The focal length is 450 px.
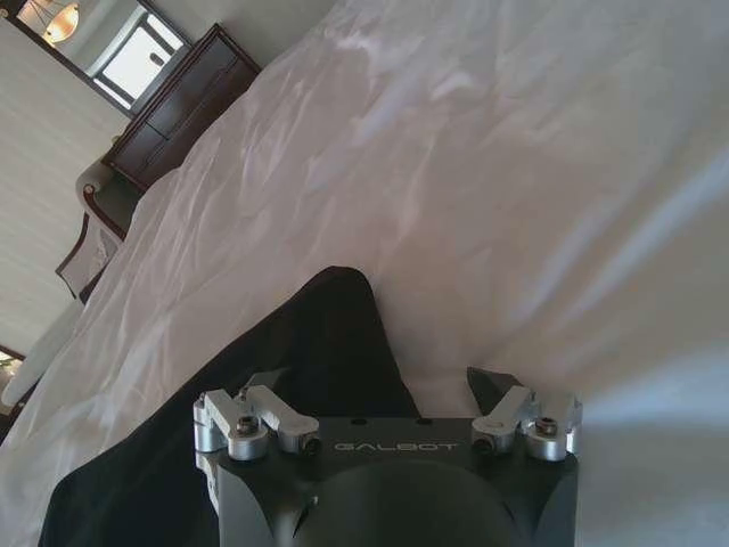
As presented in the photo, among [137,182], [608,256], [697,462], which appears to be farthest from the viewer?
[137,182]

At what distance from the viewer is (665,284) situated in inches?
6.72

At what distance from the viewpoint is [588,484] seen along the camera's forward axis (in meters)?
0.155

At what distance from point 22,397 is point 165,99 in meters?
2.366

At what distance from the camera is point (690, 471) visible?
137mm

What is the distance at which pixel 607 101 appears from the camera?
0.808ft

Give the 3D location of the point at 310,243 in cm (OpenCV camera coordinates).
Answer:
(-4.3, -3.1, 39.6)

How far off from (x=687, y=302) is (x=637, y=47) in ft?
0.561

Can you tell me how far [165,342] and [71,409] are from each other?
274mm

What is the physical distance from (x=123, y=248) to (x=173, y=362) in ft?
2.977

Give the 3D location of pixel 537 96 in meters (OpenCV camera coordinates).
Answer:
(0.119, -0.121, 0.296)

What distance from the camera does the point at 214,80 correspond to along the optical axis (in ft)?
9.174

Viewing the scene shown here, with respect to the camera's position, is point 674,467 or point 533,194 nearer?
point 674,467

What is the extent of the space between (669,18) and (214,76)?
2.979 metres

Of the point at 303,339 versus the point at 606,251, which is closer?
the point at 606,251

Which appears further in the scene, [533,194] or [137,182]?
[137,182]

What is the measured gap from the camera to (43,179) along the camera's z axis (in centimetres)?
327.4

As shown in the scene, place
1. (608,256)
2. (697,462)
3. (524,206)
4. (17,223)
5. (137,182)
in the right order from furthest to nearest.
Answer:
(17,223) → (137,182) → (524,206) → (608,256) → (697,462)

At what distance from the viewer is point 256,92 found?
129.9 cm

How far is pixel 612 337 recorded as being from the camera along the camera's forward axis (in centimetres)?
17.5

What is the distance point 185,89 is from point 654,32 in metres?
3.021

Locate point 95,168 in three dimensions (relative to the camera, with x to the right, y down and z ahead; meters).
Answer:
(-1.684, -0.700, 2.821)

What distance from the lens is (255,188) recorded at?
614 millimetres
